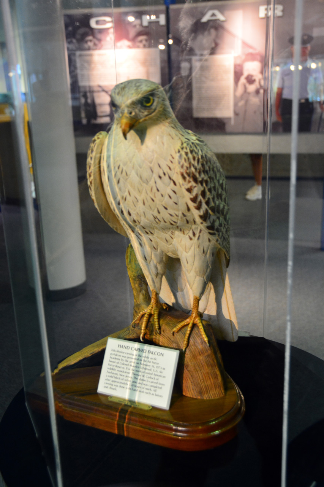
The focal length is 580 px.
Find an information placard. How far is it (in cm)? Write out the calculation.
Position in the image: (138, 372)
Edge pixels: (103, 363), (173, 381)
Apparent size = sqrt((173 - 103)**2 + (381 - 363)**2) = 72 px
Real size ~ 13.2 cm
Distance = focal length * real size / apparent size = 580 * 13.2 / 72 = 106.3 cm
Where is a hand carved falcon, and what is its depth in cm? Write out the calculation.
Position in the image: (165, 206)
Edge pixels: (122, 83), (217, 336)
Apparent size = sqrt((217 - 122)**2 + (336 - 83)**2) = 270 px
Real size ~ 47.4 cm
Distance = focal length * real size / apparent size = 580 * 47.4 / 270 = 101.8 cm
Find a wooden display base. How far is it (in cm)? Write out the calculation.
Position in the image: (190, 394)
Edge pixels: (40, 377), (243, 398)
Apparent size = sqrt((243 - 40)**2 + (398 - 377)**2) = 204 px
Real size ~ 37.3 cm
Distance = focal length * real size / apparent size = 580 * 37.3 / 204 = 106.0 cm
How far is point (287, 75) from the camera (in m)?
1.027
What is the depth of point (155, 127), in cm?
96.1
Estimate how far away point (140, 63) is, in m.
1.051
